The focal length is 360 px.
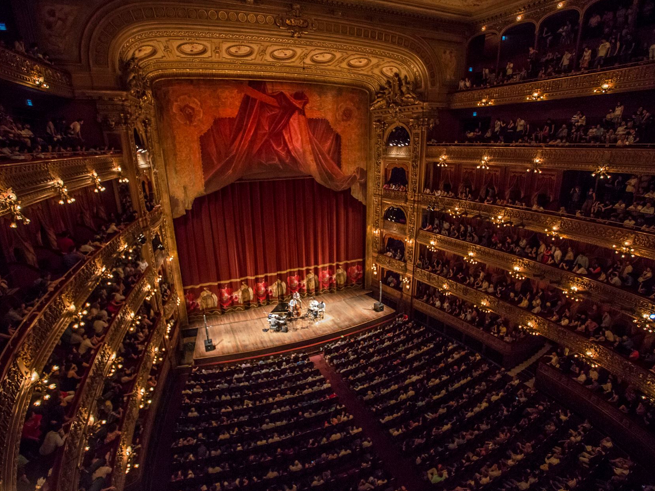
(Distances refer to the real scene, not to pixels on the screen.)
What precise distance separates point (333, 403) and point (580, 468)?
274 inches

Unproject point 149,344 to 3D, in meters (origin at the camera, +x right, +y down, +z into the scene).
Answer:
(-5.46, 3.03, 10.99)

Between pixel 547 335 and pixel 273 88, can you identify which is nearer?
pixel 547 335

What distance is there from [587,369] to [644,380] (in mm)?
2415

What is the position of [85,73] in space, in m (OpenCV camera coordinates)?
(-6.99, -4.96, 10.31)

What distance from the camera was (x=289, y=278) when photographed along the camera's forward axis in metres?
19.5

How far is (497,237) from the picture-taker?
14860 mm

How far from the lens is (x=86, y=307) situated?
8267 mm

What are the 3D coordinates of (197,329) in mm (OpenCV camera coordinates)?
(-6039, 3921, 16713)

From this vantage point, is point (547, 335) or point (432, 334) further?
point (432, 334)

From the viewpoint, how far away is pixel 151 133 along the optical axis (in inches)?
563

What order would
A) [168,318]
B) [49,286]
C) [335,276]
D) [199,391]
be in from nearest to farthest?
[49,286], [199,391], [168,318], [335,276]

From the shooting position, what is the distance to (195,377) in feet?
42.9

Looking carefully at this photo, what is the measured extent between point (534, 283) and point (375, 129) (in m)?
10.2

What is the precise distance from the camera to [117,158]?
1081 cm

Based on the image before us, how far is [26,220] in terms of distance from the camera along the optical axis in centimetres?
547

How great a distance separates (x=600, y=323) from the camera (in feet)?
40.1

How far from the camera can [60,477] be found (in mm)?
5887

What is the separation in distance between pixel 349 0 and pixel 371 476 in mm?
14733

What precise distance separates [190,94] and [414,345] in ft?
46.3

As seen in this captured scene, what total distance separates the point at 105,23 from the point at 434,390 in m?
15.2

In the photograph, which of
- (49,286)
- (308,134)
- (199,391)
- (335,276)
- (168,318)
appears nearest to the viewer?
(49,286)
